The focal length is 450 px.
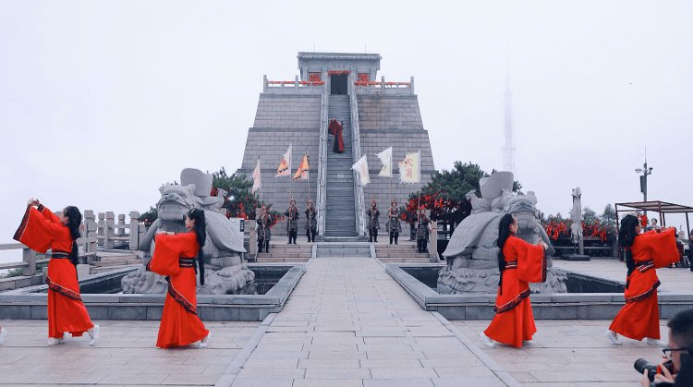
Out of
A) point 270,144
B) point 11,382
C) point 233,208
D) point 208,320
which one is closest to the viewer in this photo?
point 11,382

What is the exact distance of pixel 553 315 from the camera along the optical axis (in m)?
6.57

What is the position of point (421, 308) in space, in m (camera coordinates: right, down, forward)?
(1.16, 1.78, 6.91)

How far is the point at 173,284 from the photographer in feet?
16.1

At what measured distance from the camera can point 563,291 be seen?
301 inches

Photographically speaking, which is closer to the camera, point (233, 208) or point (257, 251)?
point (257, 251)

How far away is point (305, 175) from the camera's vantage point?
1986 cm

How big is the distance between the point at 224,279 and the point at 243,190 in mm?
12877

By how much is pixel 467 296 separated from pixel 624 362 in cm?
234

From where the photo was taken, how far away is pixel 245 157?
29344 mm

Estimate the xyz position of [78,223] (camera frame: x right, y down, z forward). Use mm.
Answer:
(-3223, 366, 5383)

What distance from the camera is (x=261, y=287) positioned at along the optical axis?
32.6ft

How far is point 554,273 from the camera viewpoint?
7.77 m

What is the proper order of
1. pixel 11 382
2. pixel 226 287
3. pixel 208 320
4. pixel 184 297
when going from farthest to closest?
pixel 226 287, pixel 208 320, pixel 184 297, pixel 11 382

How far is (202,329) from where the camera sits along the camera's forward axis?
16.5 ft

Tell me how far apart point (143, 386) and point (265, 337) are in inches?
62.4

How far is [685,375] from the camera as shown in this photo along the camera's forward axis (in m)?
1.81

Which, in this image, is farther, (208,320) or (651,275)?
(208,320)

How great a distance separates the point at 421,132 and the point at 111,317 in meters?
26.4

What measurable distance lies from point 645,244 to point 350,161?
845 inches

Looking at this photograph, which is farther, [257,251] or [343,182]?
[343,182]

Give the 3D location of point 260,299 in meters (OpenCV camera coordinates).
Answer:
(-1.25, 1.54, 6.50)

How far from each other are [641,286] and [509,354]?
68.8 inches
